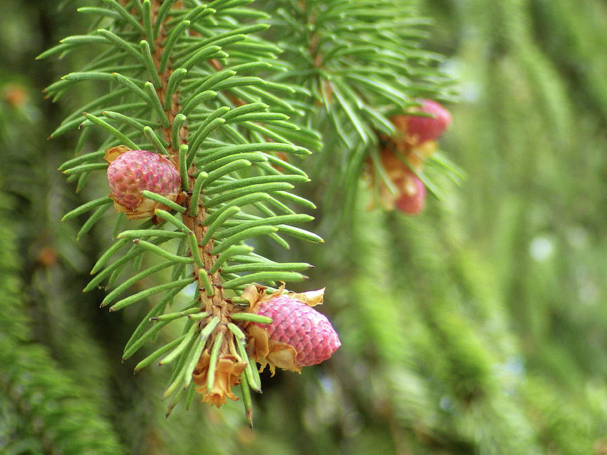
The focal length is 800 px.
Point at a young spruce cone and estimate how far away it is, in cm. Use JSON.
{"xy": [292, 332], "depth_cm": 15.3}
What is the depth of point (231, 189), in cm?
16.3
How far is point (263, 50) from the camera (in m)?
0.185
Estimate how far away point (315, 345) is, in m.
0.154
